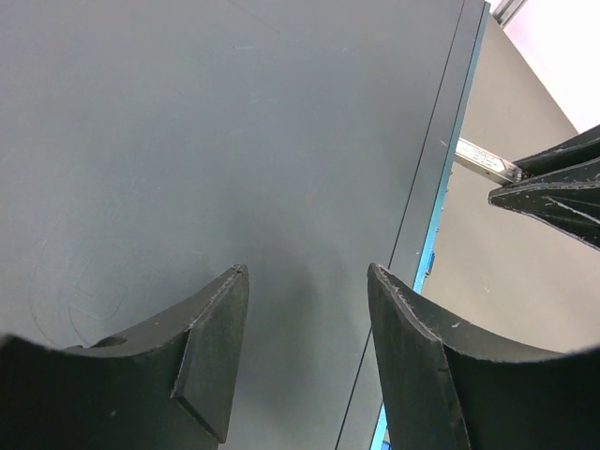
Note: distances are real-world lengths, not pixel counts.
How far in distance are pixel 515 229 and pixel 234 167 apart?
0.534m

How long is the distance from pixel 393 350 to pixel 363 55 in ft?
0.609

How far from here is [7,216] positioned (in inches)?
6.24

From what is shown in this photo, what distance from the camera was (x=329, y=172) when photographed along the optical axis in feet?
0.651

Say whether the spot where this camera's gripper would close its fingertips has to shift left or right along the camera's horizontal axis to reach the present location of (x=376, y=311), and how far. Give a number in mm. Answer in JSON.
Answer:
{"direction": "right", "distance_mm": 24}

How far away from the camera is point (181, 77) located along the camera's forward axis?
0.195 m

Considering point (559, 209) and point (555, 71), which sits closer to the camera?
point (559, 209)

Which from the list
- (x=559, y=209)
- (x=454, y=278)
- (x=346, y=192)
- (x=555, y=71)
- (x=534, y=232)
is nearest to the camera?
(x=346, y=192)

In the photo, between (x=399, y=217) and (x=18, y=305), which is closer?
(x=18, y=305)

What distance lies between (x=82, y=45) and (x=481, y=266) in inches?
21.30

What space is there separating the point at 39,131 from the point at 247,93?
0.337 feet

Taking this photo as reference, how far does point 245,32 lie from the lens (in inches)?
8.33

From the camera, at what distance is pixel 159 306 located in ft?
0.533

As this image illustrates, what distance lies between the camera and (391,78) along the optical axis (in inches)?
8.85

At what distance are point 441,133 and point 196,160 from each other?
0.144 m

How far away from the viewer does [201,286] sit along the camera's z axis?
16.9 centimetres

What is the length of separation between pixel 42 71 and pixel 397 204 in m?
0.193

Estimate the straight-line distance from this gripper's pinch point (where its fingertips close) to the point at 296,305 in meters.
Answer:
0.033

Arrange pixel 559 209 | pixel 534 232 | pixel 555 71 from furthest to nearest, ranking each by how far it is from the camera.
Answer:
pixel 555 71
pixel 534 232
pixel 559 209

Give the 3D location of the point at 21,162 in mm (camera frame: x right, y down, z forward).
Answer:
(-130, -29, 166)

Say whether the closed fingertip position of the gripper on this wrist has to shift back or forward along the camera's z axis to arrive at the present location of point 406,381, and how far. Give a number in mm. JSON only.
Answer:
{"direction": "back", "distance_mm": 59}

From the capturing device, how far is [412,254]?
195 mm

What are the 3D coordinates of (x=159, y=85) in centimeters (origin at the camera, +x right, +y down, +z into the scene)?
(-7.6, -7.3, 19.1)

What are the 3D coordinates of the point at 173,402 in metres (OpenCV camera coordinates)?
(-0.025, 0.034, 0.070)

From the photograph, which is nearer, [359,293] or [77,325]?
[77,325]

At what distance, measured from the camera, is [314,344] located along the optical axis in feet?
0.566

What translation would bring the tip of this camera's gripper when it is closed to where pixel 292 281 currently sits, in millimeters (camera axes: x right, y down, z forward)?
(-7, 8, 29)
